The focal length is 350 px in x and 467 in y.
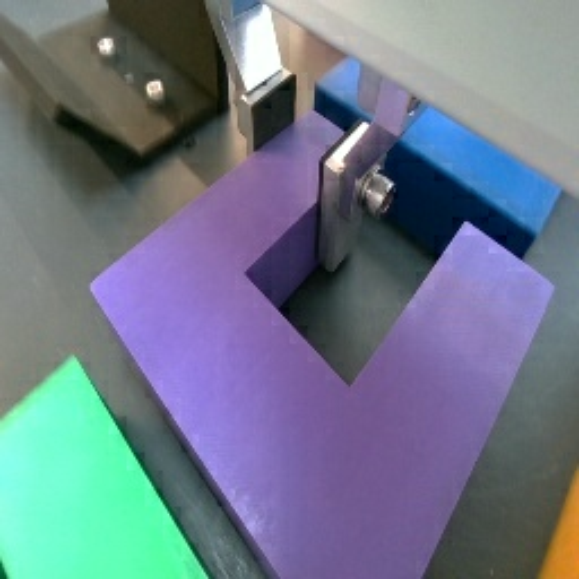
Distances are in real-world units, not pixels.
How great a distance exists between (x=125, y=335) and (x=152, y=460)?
31 millimetres

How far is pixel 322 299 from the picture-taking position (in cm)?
14.0

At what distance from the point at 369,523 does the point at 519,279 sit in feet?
0.274

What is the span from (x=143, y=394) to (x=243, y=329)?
0.041m

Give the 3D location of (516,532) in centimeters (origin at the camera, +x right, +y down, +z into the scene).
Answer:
(6.9, 5.4, 10.3)

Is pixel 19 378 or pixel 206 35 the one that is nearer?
pixel 19 378

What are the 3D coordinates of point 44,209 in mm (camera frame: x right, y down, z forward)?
(-110, -28, 160)

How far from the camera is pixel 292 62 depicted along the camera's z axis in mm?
226

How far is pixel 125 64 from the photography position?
0.207 metres

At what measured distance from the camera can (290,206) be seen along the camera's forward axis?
0.441ft

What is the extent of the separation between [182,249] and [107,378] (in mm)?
43

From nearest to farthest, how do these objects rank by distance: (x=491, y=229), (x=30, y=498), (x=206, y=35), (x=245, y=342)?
(x=30, y=498)
(x=245, y=342)
(x=491, y=229)
(x=206, y=35)

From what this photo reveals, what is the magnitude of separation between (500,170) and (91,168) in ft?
0.601

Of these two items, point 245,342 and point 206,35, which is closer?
point 245,342

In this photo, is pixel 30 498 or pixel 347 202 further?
pixel 347 202

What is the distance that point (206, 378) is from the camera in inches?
4.02

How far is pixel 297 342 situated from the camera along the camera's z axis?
0.108m

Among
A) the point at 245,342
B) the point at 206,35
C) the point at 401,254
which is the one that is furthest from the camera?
the point at 206,35

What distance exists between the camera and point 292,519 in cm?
8.5

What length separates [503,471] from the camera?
0.111 metres

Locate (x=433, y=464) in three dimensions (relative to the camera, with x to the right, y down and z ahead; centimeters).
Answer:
(3.9, 3.4, 9.1)

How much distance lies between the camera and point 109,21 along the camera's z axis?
0.757 ft

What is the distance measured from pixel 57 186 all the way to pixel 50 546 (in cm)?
13.6
